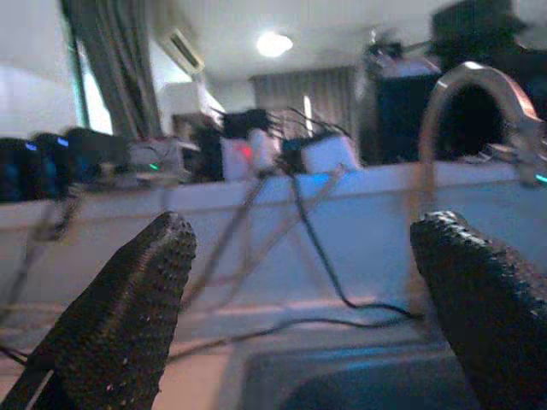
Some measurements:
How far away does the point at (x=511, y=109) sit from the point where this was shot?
About 0.274 m
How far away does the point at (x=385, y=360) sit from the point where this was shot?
About 0.434 m
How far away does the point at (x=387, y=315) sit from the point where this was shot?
About 0.500 m
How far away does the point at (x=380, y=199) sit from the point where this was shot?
About 0.482 m
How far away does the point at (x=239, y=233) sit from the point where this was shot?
About 0.492 m
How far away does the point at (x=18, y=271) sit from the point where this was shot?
About 0.524 m
